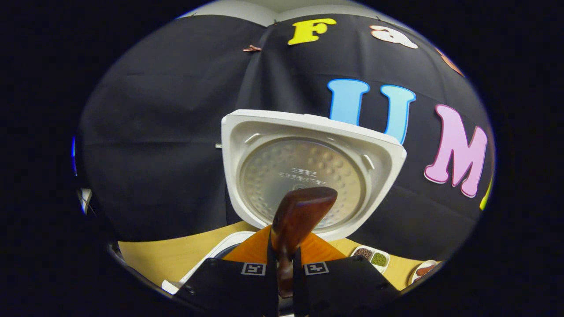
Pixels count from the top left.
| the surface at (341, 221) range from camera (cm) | 19.2 |
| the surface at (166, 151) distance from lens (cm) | 62.7 |
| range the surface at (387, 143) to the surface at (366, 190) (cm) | 7.4 |
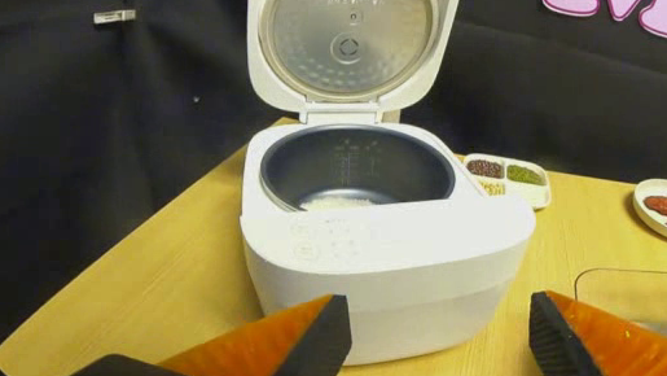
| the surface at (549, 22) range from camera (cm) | 62.6 |
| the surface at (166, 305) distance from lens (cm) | 42.6 |
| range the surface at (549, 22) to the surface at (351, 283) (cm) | 66.4 |
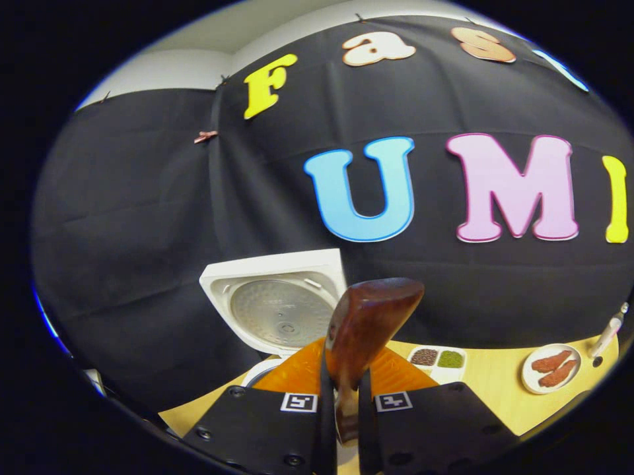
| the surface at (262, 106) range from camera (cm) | 57.5 |
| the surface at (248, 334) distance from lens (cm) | 35.1 |
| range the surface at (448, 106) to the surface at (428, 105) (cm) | 5.6 |
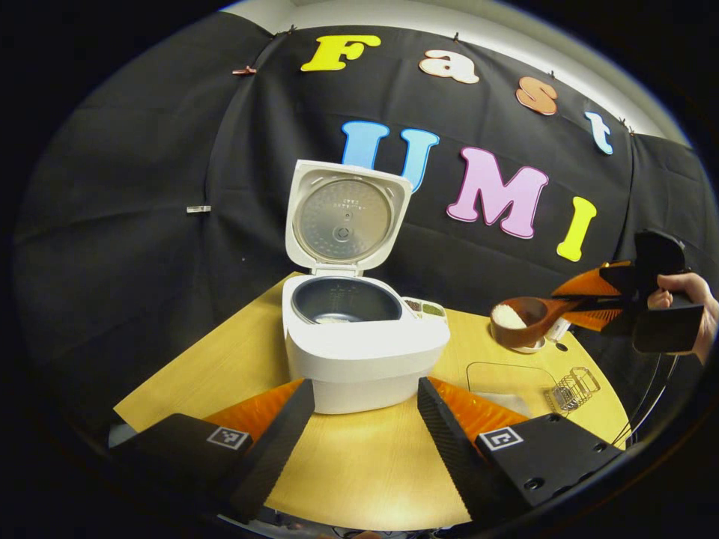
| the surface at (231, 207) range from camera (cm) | 79.9 |
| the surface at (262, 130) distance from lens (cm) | 71.2 |
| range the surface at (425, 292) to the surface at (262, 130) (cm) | 93.4 |
